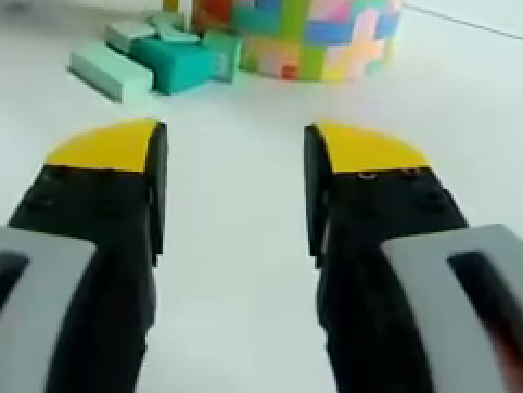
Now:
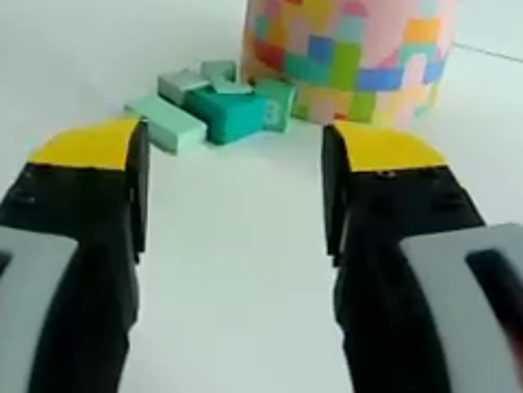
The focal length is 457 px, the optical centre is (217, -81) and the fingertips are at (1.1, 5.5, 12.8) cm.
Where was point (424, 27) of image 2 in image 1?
out of view
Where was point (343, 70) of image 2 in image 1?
[292, 22]
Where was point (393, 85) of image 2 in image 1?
[344, 39]
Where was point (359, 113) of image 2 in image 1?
[309, 68]
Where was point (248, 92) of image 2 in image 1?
[195, 41]
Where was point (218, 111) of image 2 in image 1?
[165, 60]
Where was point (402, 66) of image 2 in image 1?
[353, 19]
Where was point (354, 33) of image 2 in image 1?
out of view
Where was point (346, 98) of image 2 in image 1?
[294, 51]
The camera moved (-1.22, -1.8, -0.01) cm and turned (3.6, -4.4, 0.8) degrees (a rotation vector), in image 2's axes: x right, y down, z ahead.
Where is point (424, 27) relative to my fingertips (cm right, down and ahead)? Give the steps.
In image 1: out of view, so can't triangulate
Depth by eye ≈ 32.1 cm
Right of the camera ≈ 16.0 cm
Down from the camera ≈ 8.3 cm
Offset = (right, down, depth) − fingertips = (16.0, 8.3, 32.1) − (1.1, 5.5, 12.8) = (14.9, 2.8, 19.3) cm
Between the fingers? no
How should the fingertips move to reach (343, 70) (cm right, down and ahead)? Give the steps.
In image 1: (292, 22)
Lens distortion: too large to triangulate
Depth by eye ≈ 32.7 cm
Right of the camera ≈ 9.7 cm
Down from the camera ≈ 11.6 cm
Offset = (right, down, depth) − fingertips = (9.7, 11.6, 32.7) − (1.1, 5.5, 12.8) = (8.6, 6.1, 19.9) cm
Between the fingers? no
